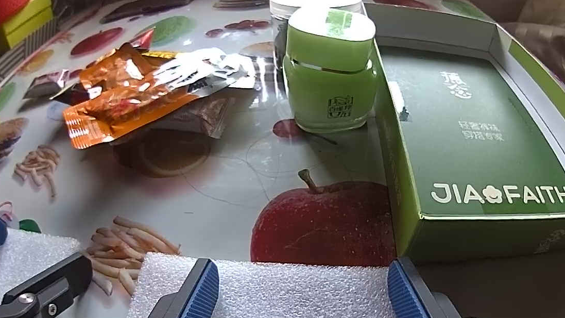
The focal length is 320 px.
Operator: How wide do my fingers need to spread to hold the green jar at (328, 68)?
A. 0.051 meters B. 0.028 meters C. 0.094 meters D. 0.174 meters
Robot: A
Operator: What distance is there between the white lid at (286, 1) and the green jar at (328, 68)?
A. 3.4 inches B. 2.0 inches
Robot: A
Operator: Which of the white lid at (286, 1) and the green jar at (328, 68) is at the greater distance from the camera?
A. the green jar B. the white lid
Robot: B
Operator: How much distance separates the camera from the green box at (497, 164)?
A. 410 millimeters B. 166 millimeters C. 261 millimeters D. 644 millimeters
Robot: B
